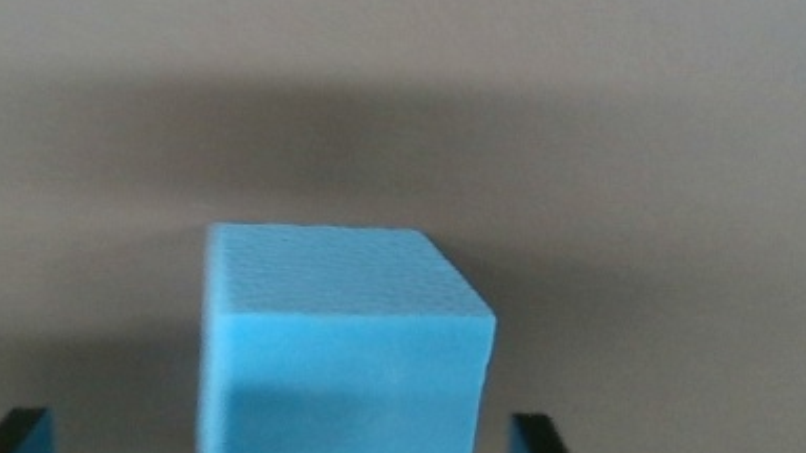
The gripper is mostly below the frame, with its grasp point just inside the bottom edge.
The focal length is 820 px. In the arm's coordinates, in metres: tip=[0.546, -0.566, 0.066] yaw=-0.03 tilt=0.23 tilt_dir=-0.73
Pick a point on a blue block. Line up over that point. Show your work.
Blue block: pixel (341, 393)
Going straight down, the gripper lands at: (282, 431)
Offset right in the image ≈ 0.011 m
Offset up in the image ≈ 0.012 m
Image right, in the arm's axes = (cos(yaw), sin(yaw)) = (cos(-0.03), sin(-0.03)) = (1.000, -0.030)
Image up, in the arm's axes = (-sin(yaw), cos(yaw)) = (0.030, 1.000)
Move = offset right * image right + offset up * image up = 0.011 * (1.000, -0.030) + 0.012 * (0.030, 1.000) = (0.011, 0.012) m
Goal = tip + move = (0.546, -0.566) + (0.011, 0.012) = (0.557, -0.554) m
Distance to move = sqrt(0.011^2 + 0.012^2) = 0.016 m
Lined up already (within 0.02 m)? 0.016 < 0.02, so yes
